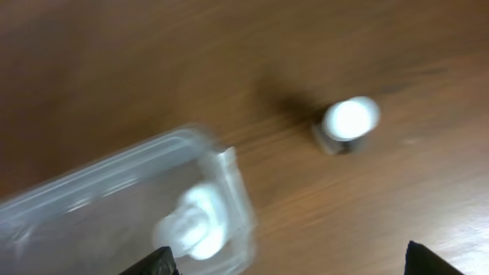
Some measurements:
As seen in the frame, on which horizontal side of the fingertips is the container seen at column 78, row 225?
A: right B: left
B
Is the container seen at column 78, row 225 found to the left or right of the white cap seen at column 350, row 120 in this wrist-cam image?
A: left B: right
A
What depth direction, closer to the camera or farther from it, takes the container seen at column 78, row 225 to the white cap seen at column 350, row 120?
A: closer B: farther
A
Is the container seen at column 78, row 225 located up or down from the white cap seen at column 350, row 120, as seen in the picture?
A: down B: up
A
